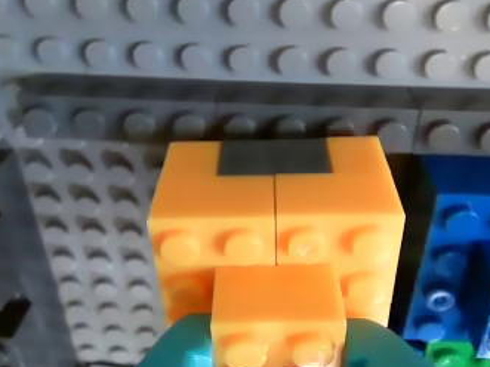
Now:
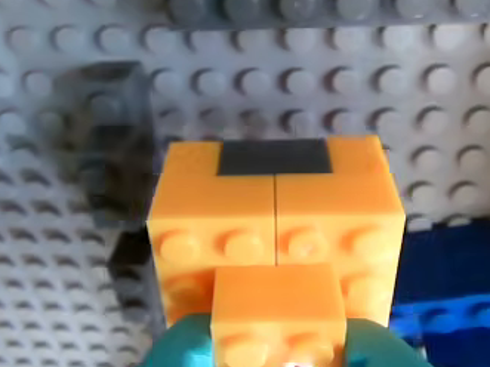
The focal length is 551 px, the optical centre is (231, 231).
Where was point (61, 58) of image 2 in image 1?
out of view
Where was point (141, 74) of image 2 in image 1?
[13, 164]
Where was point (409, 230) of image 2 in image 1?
hidden
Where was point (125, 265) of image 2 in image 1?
out of view
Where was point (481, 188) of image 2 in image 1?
hidden
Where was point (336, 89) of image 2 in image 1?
hidden
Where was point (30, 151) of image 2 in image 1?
out of view
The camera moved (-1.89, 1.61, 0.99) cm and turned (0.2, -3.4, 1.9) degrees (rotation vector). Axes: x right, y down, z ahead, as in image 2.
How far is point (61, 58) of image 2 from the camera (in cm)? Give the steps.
Match in image 1: out of view, so can't triangulate
Depth by eye: about 9.7 cm
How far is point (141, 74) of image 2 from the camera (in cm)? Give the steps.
Match in image 1: (13, 164)
Lens distortion: small
Corrected for the turn = (13, 164) rotated by (-0.2, 3.4, -1.9) degrees = (48, 174)
Parallax in y = 174 - 74 = 100 px
Pixels from centre = 174 - 231 = -57 px
Depth = (focal length * move down - pixels from centre * move ahead) / parallax = (551 * 1.61 - (-57) * 0.99) / 100 = (887.11 - (-56.43)) / 100 = 943.54 / 100 = 9.4 cm
